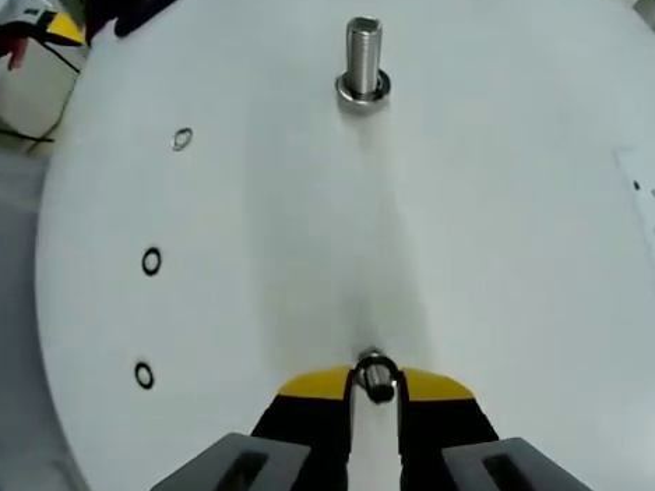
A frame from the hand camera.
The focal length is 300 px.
Please give distance of the large upright bolt at column 363, row 60 from the small bolt at column 377, row 377. In mm, please.
Answer: 160mm
Depth check: which is nearer the camera, the small bolt at column 377, row 377 or point column 390, row 218?
Answer: the small bolt at column 377, row 377
Tell me how much more distant point column 150, row 109 is than point column 151, row 388. In mm, please.
Answer: 50mm
